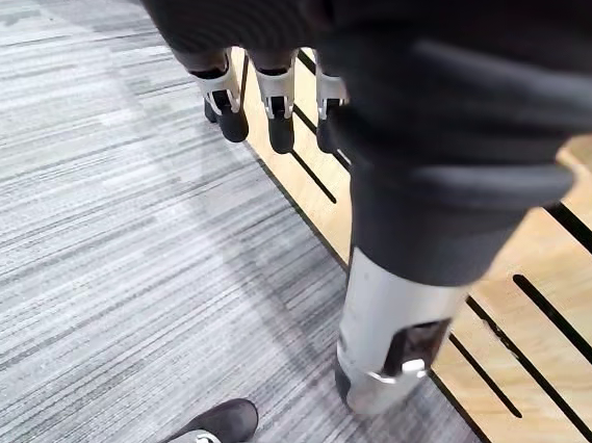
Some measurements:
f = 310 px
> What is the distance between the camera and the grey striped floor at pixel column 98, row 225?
624 mm
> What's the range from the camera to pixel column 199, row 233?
661 mm
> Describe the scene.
A black and silver robotic hand with several fingers reaches down from the top of the view. Below it is a grey striped floor, with a light wooden surface with dark slots on the right. The tip of a dark shoe shows at the bottom edge.
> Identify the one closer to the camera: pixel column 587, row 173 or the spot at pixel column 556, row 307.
pixel column 587, row 173
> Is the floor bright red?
No, the floor is grey with a striped pattern.
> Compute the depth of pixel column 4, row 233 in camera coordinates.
577 mm
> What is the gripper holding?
Nothing that can be seen.
